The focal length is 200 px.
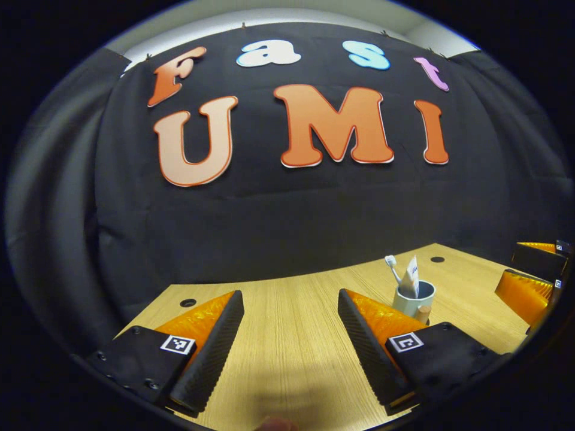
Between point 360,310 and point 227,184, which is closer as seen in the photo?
point 360,310

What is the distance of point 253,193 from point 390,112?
0.61m

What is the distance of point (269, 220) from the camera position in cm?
59.9

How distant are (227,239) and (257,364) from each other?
1.449 ft

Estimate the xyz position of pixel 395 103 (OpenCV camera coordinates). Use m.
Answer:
(0.413, -0.498, 0.533)

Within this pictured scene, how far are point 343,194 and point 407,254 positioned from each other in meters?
0.39

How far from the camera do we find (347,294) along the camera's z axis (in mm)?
129

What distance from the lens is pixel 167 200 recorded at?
575mm

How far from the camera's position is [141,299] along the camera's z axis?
24.83 inches

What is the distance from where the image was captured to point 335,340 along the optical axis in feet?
1.02

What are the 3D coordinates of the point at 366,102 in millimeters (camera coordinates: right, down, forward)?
(283, -464, 535)

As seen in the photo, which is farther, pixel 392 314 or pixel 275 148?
pixel 275 148

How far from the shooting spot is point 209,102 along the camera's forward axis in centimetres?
51.1

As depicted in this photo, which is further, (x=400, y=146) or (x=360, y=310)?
(x=400, y=146)

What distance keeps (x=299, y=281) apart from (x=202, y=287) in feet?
1.18

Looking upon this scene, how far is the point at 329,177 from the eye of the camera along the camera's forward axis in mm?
581

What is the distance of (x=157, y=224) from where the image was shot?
0.59m
